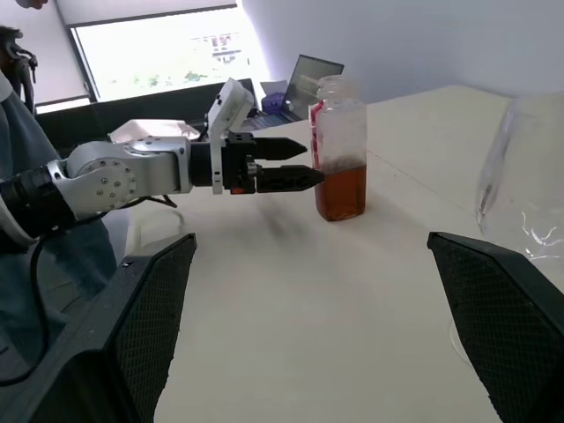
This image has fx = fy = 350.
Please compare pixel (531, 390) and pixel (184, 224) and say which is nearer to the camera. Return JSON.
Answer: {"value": "pixel (531, 390)"}
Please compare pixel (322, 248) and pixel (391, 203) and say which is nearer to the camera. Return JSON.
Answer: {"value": "pixel (322, 248)"}
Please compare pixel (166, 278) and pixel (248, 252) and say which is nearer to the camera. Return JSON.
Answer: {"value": "pixel (166, 278)"}
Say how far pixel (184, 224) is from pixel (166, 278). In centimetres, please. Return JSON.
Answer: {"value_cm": 36.0}
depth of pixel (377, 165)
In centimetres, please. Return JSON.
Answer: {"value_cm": 51.6}
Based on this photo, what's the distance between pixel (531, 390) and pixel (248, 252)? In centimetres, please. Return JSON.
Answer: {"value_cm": 31.0}
